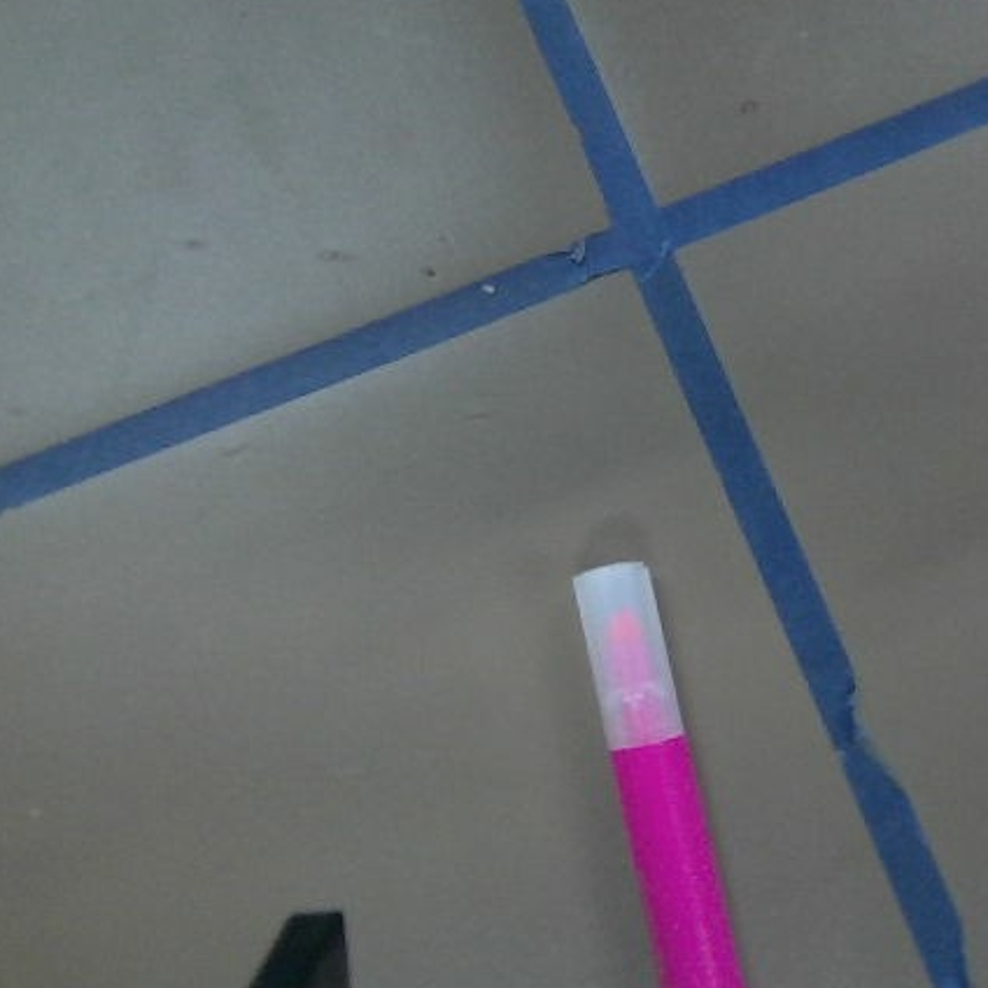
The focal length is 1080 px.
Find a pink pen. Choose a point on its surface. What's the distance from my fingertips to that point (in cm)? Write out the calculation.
Where the fingertips would meet: at (669, 933), depth ≈ 16.0 cm
Pink pen: at (702, 979), depth ≈ 20.3 cm
Forward = object depth - fingertip depth = 20.3 - 16.0 = 4.3 cm
Right of the fingertips ≈ 0.9 cm
Down from the fingertips ≈ 2.4 cm
Distance = sqrt(forward^2 + right^2 + down^2) = sqrt(4.3^2 + 0.9^2 + 2.4^2) = 5.0 cm
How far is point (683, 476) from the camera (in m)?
0.227
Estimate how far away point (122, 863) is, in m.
0.220
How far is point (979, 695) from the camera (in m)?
0.218
